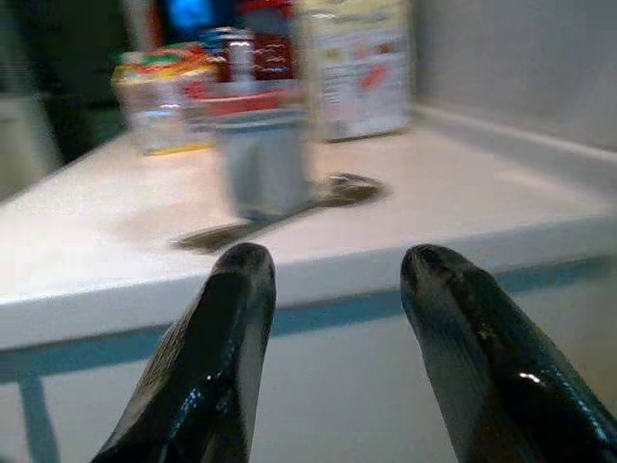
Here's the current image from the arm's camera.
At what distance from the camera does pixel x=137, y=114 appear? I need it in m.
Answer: 0.610
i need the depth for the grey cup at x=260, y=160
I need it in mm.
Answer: 308
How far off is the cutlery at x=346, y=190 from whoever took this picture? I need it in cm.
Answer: 34.4
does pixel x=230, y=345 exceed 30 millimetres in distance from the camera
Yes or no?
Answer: yes
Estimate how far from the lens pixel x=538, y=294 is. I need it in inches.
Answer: 12.4
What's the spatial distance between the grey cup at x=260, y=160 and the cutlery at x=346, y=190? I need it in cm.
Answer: 8.3
